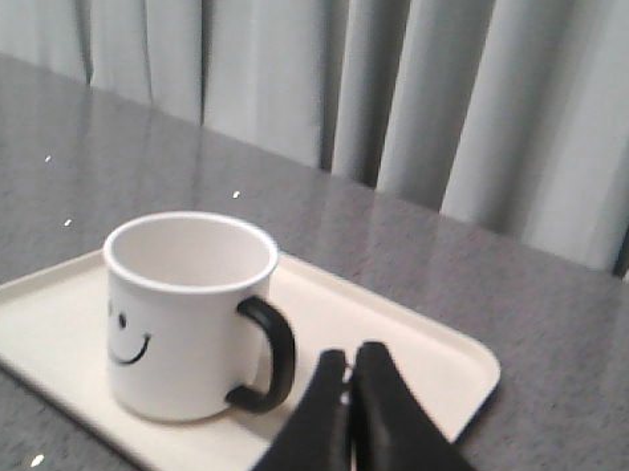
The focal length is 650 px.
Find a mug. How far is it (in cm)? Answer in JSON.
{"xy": [191, 315], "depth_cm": 32.5}
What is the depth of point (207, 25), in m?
0.826
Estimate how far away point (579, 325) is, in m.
0.528
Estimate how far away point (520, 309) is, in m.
0.537
